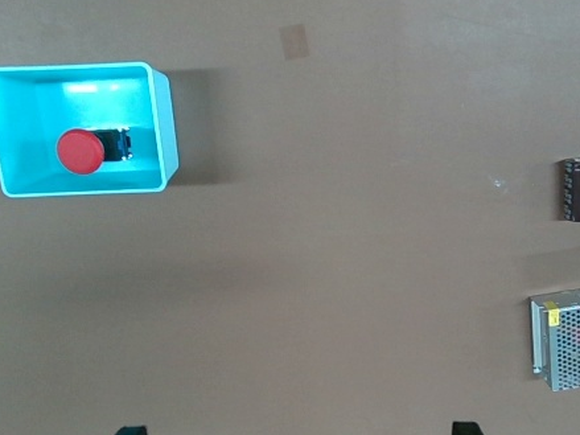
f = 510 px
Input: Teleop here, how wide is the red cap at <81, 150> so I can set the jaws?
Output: 3.7 centimeters
